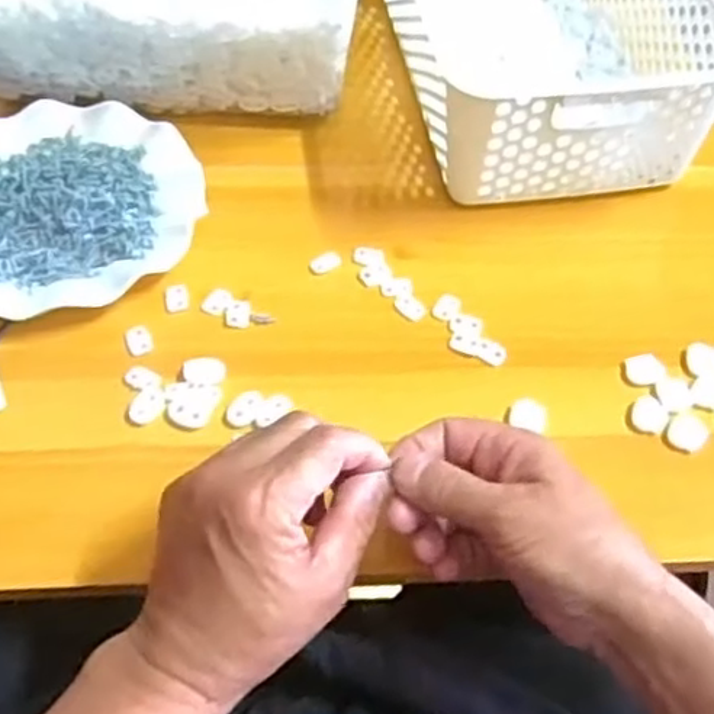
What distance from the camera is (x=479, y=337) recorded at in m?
0.531

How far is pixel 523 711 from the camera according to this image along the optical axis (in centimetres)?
45.9

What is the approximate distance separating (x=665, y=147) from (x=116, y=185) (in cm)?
36.5

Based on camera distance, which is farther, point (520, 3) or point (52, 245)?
point (520, 3)

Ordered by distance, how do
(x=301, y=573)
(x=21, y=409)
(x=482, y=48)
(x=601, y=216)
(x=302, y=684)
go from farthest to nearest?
(x=482, y=48), (x=601, y=216), (x=21, y=409), (x=302, y=684), (x=301, y=573)

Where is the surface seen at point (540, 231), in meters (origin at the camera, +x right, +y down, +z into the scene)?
(0.126, -0.086, 0.589)

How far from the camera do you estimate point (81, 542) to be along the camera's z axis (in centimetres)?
46.0

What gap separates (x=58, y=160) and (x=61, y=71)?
70 millimetres

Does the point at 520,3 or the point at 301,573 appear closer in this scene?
the point at 301,573

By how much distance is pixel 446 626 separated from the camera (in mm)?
490

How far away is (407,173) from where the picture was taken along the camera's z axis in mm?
615

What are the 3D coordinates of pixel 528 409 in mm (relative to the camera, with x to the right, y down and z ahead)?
(98, 30, 496)

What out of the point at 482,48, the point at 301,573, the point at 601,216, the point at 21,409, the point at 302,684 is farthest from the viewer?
the point at 482,48

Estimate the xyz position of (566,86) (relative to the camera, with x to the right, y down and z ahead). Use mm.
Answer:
(163, -210, 655)

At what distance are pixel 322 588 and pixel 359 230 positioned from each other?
277 mm

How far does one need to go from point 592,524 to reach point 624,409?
5.64 inches

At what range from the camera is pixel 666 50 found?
0.615 m

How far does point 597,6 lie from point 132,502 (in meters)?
0.531

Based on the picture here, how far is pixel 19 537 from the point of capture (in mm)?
461

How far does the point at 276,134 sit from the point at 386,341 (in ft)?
0.673

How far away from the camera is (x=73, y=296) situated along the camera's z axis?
0.533 metres

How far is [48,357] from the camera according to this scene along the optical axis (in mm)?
520

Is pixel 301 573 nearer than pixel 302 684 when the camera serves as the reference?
Yes
